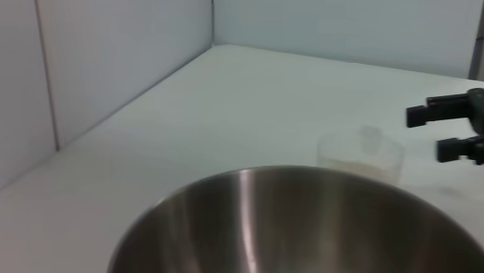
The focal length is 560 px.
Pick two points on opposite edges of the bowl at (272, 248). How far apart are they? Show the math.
Actual size: about 22.5 cm
Edges: (117, 248), (481, 248)
Apparent size = 481 - 117 = 364 px
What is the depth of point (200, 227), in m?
0.413
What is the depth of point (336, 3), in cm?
84.3
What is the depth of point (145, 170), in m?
0.587
